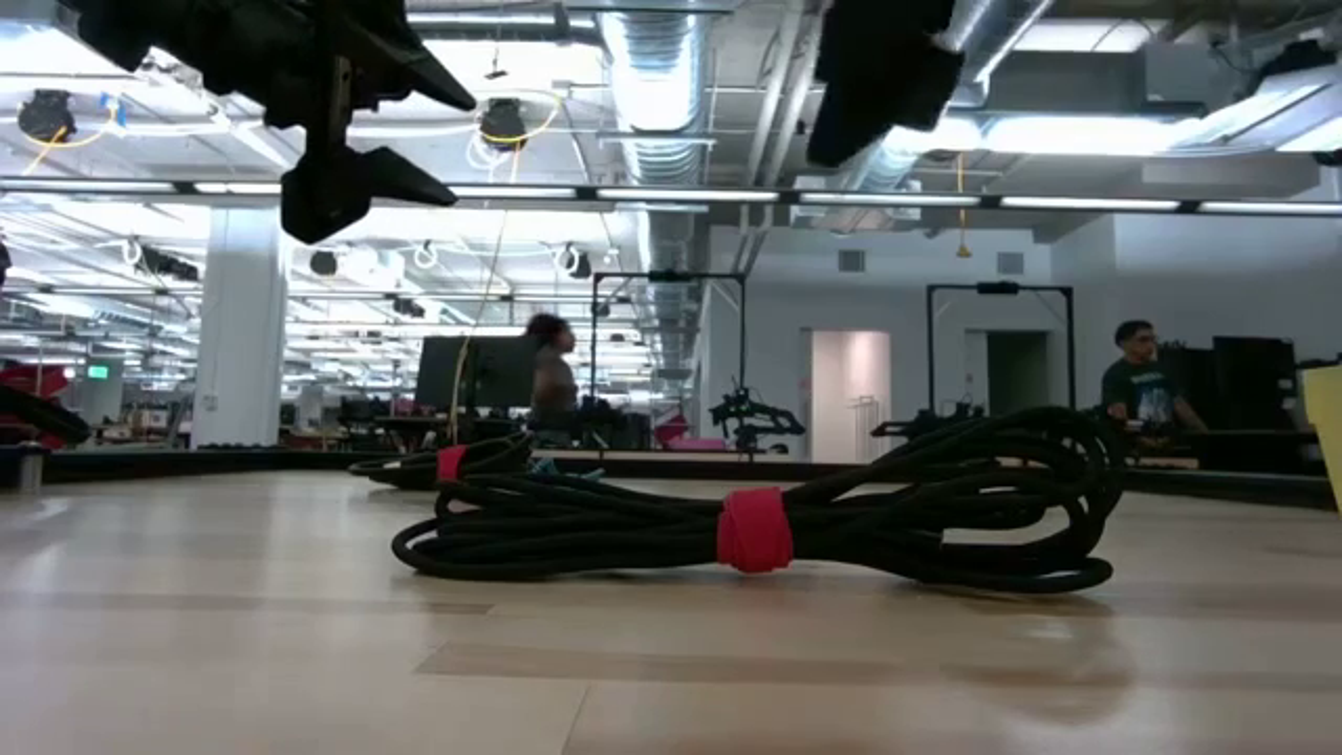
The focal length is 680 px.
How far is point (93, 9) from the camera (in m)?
0.374
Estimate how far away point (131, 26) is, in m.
0.383
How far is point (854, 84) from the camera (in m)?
0.254
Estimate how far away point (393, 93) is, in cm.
45.5
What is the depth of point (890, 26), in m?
0.198
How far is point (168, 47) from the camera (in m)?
0.383
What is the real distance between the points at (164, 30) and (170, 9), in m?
0.013
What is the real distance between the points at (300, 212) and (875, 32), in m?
0.357
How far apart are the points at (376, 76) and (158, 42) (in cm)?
11.4
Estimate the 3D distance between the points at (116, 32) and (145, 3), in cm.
3.5
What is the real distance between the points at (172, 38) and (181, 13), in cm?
1.7
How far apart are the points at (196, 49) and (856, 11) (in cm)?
36.8
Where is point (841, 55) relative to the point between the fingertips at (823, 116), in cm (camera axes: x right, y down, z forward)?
0.0, -0.8, -2.5
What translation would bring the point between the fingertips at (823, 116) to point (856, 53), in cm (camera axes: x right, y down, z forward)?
0.4, -0.8, -2.6
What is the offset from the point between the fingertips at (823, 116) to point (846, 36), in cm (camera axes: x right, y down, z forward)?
0.1, -1.4, -2.5
